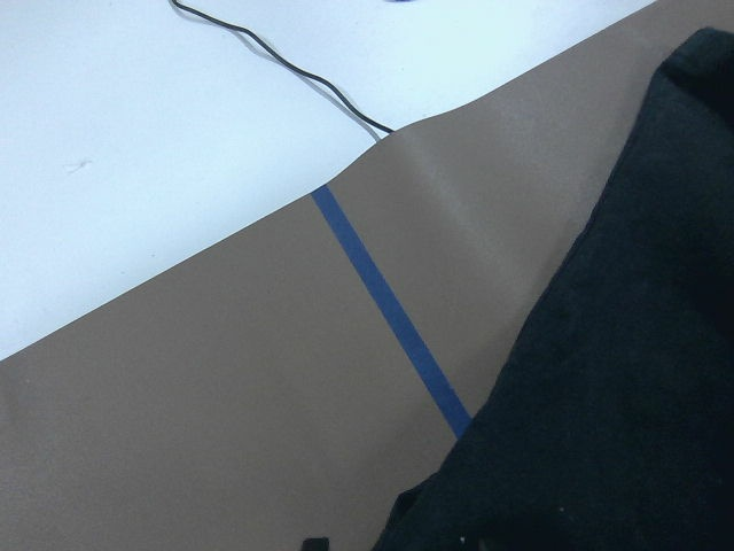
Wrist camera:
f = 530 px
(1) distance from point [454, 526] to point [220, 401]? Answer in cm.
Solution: 12 centimeters
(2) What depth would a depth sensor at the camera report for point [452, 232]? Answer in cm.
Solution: 28 centimeters
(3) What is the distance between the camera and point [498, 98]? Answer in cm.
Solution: 30 centimeters
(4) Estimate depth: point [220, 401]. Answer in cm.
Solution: 26 centimeters
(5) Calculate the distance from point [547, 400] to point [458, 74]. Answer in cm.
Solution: 31 centimeters
